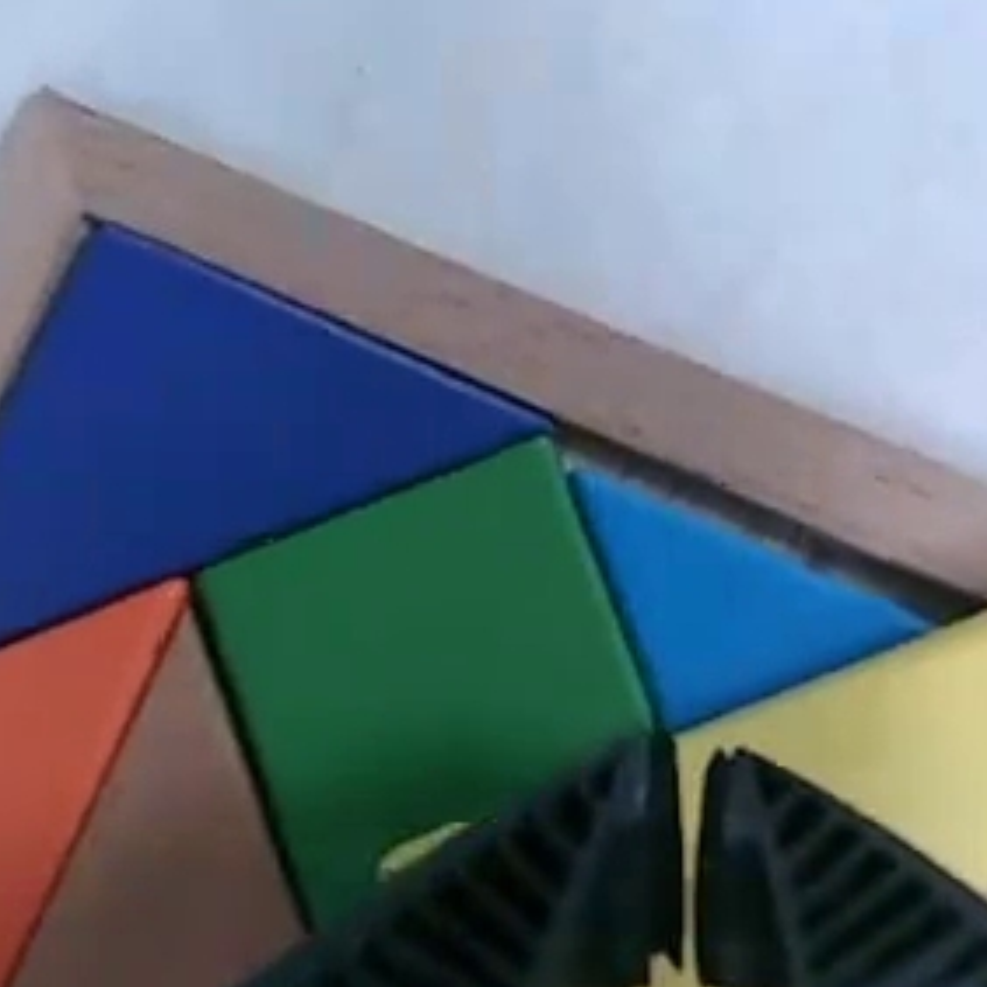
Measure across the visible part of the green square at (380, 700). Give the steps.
True size ≈ 3.8 cm
Edge pixels: (251, 750), (617, 609)
Size in the image = √((617 - 251)² + (750 - 609)²) = 392 px
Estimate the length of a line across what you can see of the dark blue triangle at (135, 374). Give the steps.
True size ≈ 3.5 cm
Edge pixels: (84, 241), (209, 561)
Size in the image = √((209 - 84)² + (561 - 241)²) = 344 px
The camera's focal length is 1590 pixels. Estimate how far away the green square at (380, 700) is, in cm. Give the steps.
Depth = focal length × true size / size in the image = 1590 × 3.8 / 392 = 15.4 cm
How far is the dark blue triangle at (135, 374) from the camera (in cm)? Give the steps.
Depth = focal length × true size / size in the image = 1590 × 3.5 / 344 = 16.2 cm
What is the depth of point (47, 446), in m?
0.159
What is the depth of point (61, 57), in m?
0.172
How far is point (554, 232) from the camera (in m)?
0.169
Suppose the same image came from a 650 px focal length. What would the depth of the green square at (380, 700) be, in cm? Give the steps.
Depth = focal length × true size / size in the image = 650 × 3.8 / 392 = 6.3 cm
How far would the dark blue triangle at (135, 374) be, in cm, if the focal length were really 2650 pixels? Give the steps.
Depth = focal length × true size / size in the image = 2650 × 3.5 / 344 = 27.0 cm
